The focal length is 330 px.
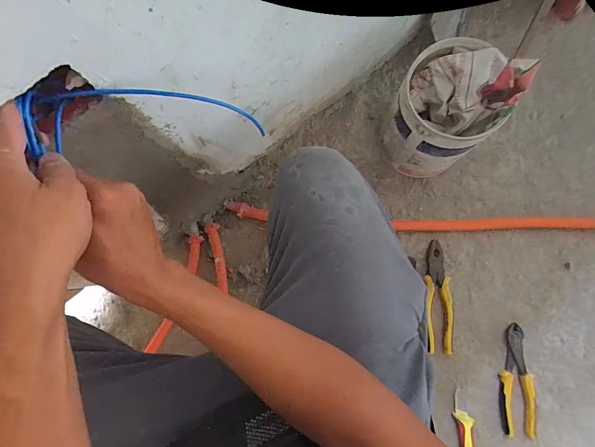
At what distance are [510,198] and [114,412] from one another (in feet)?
2.440

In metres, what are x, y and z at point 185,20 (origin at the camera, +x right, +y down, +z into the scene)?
(-0.097, -0.176, 0.291)

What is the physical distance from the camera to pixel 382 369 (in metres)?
0.358

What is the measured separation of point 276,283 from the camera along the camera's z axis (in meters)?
0.416

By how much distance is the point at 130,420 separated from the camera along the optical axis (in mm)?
373

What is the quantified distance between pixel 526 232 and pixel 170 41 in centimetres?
68.7

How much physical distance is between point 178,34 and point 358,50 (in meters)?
0.367

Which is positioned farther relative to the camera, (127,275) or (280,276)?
(280,276)

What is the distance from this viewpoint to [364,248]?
1.289 ft

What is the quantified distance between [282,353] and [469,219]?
541 mm

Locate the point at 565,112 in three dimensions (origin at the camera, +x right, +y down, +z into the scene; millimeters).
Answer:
(547, -227, 684)

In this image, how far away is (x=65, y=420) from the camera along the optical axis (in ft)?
0.713

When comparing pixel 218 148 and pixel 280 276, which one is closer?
pixel 280 276

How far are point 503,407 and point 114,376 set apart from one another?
658 millimetres

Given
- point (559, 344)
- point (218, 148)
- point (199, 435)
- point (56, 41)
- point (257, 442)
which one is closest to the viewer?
point (56, 41)

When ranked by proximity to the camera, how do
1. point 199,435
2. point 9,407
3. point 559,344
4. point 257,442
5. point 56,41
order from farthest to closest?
point 559,344 → point 199,435 → point 257,442 → point 56,41 → point 9,407

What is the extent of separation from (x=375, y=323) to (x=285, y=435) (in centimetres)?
14.4

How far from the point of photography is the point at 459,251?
0.664m

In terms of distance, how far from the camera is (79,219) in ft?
0.752

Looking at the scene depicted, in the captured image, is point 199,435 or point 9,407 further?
point 199,435

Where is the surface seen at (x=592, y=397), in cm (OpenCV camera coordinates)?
(54.4, 32.0, 61.7)

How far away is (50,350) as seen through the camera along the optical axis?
0.212 m

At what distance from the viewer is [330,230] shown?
395 mm
